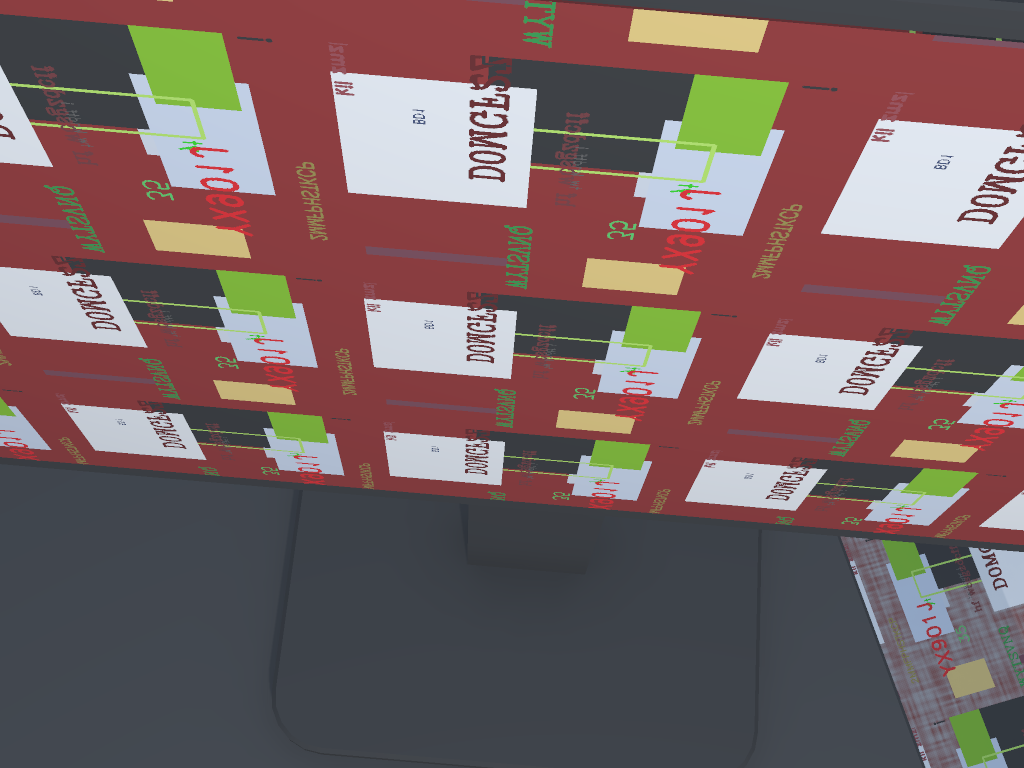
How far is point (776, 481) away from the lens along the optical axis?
497mm

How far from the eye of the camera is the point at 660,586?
2.233ft

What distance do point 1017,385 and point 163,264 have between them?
23.1 cm

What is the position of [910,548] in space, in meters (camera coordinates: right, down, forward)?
(0.432, 0.178, 1.587)

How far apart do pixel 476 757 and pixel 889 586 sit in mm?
1014

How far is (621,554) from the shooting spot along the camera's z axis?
686mm

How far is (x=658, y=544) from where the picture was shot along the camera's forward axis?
0.69 meters

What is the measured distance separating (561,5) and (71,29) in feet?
0.31

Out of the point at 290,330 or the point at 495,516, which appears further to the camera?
the point at 495,516

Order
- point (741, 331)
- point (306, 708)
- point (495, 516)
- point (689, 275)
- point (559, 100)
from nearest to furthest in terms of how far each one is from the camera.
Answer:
point (559, 100) < point (689, 275) < point (741, 331) < point (495, 516) < point (306, 708)

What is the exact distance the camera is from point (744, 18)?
25.6 cm

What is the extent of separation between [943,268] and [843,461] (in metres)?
0.14

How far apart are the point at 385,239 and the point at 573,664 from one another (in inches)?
14.24

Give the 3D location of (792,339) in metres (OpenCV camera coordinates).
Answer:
(0.074, -0.012, 0.384)

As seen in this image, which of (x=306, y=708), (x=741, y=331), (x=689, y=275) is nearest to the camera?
(x=689, y=275)

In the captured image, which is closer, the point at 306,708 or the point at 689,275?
the point at 689,275

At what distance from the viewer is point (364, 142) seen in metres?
0.31

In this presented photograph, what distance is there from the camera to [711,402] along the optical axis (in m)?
0.43

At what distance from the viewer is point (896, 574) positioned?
1.58 metres

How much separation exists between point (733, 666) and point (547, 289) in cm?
35.0

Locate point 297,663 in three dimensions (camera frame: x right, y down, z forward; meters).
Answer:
(-0.097, 0.126, 0.662)

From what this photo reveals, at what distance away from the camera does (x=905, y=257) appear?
336 millimetres
